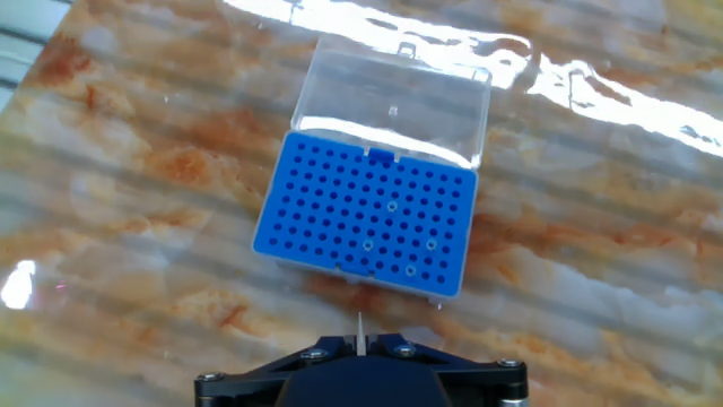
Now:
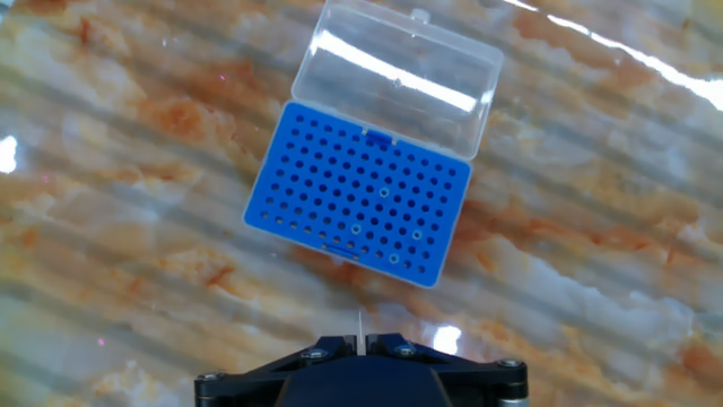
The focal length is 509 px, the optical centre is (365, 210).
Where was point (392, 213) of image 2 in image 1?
[403, 226]
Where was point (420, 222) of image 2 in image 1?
[433, 232]
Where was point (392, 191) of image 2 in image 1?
[400, 205]
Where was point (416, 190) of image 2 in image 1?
[424, 201]
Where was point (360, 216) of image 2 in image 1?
[371, 232]
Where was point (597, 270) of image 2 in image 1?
[625, 270]
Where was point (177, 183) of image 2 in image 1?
[186, 227]
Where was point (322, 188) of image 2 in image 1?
[329, 209]
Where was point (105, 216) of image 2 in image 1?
[114, 267]
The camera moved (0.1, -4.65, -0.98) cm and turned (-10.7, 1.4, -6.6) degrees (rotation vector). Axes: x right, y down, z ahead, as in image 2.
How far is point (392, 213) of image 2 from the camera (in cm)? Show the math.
In image 1: (403, 226)
Lens distortion: small
Without the rotation = (403, 226) rotated by (10.7, -1.4, 6.6) degrees = (394, 134)
Shift in y = 134 - 213 = -79 px
Pixels from centre = 134 - 210 = -76 px
Depth = (focal length · move down - pixels from centre · move ahead) / shift = (509 · (-4.65) - (-76) · (-0.98)) / (-79) = (-2366.85 - 74.48) / (-79) = -2441.33 / (-79) = 30.9 cm
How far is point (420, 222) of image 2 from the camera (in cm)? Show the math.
In image 1: (433, 232)
Lens distortion: small
Without the rotation = (433, 232) rotated by (10.7, -1.4, 6.6) degrees = (423, 144)
Shift in y = 144 - 222 = -78 px
Pixels from centre = 144 - 210 = -66 px
Depth = (focal length · move down - pixels from centre · move ahead) / shift = (509 · (-4.65) - (-66) · (-0.98)) / (-78) = (-2366.85 - 64.68) / (-78) = -2431.53 / (-78) = 31.2 cm
